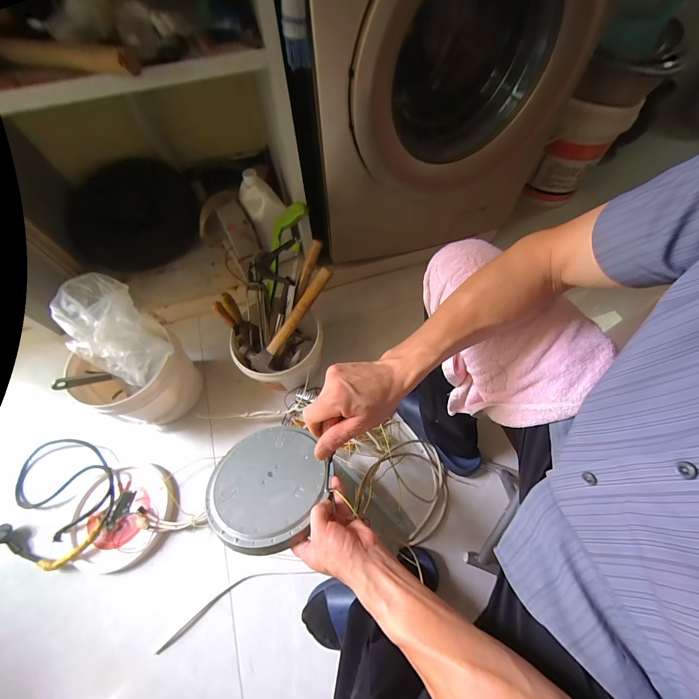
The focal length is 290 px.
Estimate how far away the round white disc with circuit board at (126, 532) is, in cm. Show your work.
Edges: (122, 467), (122, 571)
True size ~ 23.9 cm
Size in the image = 571 - 467 = 104 px
Distance from the camera = focal length * true size / size in the image = 290 * 23.9 / 104 = 66.6 cm
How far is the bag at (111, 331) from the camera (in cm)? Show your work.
Edges: (57, 290), (163, 362)
True size ~ 28.5 cm
Size in the image = sqrt((163 - 57)**2 + (362 - 290)**2) = 128 px
Distance from the camera = focal length * true size / size in the image = 290 * 28.5 / 128 = 64.6 cm
